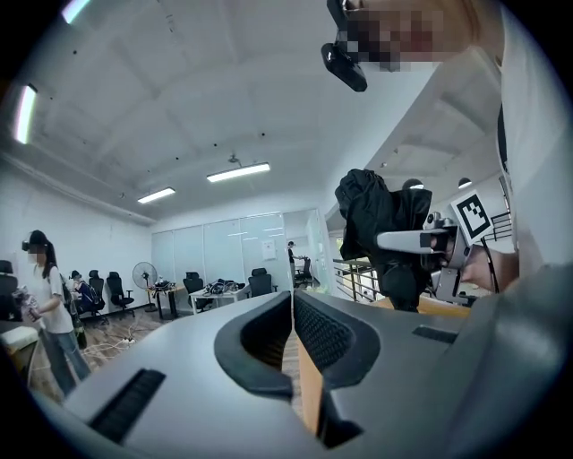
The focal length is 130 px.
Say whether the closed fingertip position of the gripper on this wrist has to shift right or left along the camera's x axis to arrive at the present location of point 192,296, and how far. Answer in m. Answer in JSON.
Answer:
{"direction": "left", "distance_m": 1.811}

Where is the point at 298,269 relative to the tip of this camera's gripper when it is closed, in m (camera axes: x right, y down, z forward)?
(0.424, 1.744, 5.537)

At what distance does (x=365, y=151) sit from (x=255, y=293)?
3.13 metres

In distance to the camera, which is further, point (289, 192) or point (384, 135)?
point (289, 192)

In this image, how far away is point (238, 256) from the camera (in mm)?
3278

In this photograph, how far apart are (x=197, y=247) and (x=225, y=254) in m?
0.88

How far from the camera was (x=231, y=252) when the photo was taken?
330.0 centimetres

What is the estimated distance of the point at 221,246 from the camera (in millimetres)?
3325

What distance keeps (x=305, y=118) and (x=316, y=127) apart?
34.4cm

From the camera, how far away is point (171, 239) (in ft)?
10.91

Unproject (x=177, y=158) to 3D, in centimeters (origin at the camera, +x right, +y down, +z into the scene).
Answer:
(-264.1, -165.7, 247.7)

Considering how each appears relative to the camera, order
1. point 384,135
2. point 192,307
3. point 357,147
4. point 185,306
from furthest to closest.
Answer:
1. point 185,306
2. point 192,307
3. point 357,147
4. point 384,135

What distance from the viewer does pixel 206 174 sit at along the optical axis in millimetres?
3243

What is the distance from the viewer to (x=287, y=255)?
10.807 ft

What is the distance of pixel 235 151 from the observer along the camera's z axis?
2785 mm

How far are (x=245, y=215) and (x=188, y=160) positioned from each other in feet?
6.68

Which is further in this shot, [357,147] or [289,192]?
[289,192]

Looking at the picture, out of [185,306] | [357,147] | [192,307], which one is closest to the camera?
[357,147]

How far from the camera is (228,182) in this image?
3.62m

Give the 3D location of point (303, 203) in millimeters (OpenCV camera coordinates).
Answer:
(413, -635, 3566)

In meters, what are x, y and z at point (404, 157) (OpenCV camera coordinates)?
(3.635, -2.213, 3.189)

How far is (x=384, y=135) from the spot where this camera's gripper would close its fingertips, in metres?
1.63

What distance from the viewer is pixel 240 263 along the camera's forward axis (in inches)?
127.81

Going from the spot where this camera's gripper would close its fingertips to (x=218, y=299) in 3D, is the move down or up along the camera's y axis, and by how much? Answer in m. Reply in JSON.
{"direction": "down", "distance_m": 1.796}

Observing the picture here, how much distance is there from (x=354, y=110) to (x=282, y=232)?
2850 mm

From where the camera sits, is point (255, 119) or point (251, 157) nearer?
point (255, 119)

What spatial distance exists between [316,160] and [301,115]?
56.21 inches
